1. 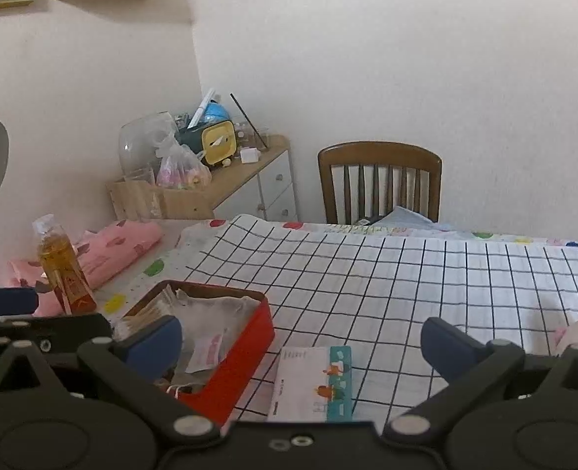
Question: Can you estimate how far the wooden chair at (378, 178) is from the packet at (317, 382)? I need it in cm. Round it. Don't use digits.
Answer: one hundred two centimetres

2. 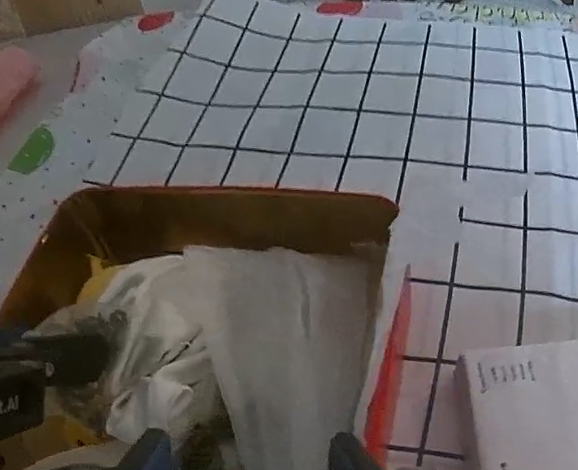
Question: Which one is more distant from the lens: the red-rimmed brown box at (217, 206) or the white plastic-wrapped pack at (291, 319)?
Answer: the red-rimmed brown box

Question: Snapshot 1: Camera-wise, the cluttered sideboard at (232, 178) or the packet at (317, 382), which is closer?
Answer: the packet

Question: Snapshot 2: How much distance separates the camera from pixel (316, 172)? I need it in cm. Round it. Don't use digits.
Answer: thirty-nine centimetres

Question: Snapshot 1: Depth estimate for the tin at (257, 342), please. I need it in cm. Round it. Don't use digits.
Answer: forty-four centimetres

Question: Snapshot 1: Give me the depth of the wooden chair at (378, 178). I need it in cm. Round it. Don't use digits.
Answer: one hundred twenty-eight centimetres

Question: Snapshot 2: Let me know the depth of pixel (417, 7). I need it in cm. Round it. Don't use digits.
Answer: fifty-two centimetres

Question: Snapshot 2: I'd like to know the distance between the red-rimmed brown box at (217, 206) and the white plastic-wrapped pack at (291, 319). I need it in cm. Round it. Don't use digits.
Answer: nine centimetres

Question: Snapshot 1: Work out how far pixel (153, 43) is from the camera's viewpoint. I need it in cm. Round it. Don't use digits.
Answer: one hundred eleven centimetres

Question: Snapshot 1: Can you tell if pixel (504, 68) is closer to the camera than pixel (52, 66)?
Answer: no

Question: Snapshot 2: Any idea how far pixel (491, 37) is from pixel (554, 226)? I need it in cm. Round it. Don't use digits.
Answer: twenty-one centimetres

